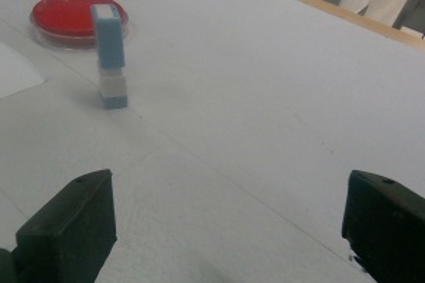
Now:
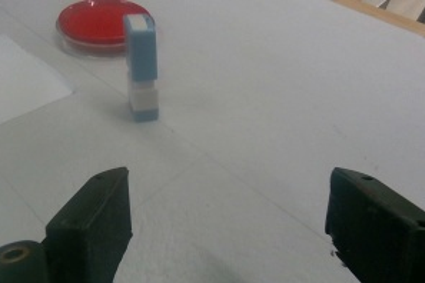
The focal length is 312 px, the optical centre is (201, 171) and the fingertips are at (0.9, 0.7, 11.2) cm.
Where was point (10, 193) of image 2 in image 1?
out of view
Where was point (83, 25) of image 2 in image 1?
[56, 17]
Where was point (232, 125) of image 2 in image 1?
[199, 113]
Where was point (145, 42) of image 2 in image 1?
[111, 30]
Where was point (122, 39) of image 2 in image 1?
[94, 31]
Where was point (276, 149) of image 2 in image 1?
[241, 136]
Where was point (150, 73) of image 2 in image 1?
[118, 61]
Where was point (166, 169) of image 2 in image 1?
[133, 152]
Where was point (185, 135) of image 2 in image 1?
[152, 121]
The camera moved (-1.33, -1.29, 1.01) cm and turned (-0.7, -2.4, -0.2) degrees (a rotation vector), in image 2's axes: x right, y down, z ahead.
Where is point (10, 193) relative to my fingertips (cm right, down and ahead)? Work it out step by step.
Same point in image 1: out of view, so can't triangulate
Estimated depth ~ 16.0 cm
Right of the camera = (x - centre x) * depth / focal length = (10 - 201) * 16.0 / 312 = -9.8 cm
Down from the camera = (y - centre y) * depth / focal length = (193 - 171) * 16.0 / 312 = 1.1 cm
From the fingertips = (right, down, depth) - fingertips = (-9.8, 1.1, 16.0) - (0.9, 0.7, 11.2) = (-10.7, 0.4, 4.8) cm
Would the fingertips close on that exact spot? no
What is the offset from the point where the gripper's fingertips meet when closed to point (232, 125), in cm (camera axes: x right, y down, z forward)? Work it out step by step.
Same point in image 1: (199, 113)
Lens distortion: small
With the camera's turn undone = (199, 113) rotated by (0.7, 2.4, 0.2) degrees = (212, 109)
Disparity in x = 212 - 232 = -20 px
Pixels from centre = 212 - 201 = 11 px
Depth = (focal length * move right - pixels from centre * move ahead) / disparity = (312 * (-1.33) - 11 * 1.01) / (-20) = (-414.96 - 11.11) / (-20) = -426.07 / (-20) = 21.3 cm
Right of the camera = (x - centre x) * depth / focal length = (232 - 201) * 21.3 / 312 = 2.1 cm
Down from the camera = (y - centre y) * depth / focal length = (125 - 171) * 21.3 / 312 = -3.1 cm
From the fingertips = (right, down, depth) - fingertips = (2.1, -3.1, 21.3) - (0.9, 0.7, 11.2) = (1.2, -3.8, 10.1) cm
Would the fingertips close on that exact spot? no
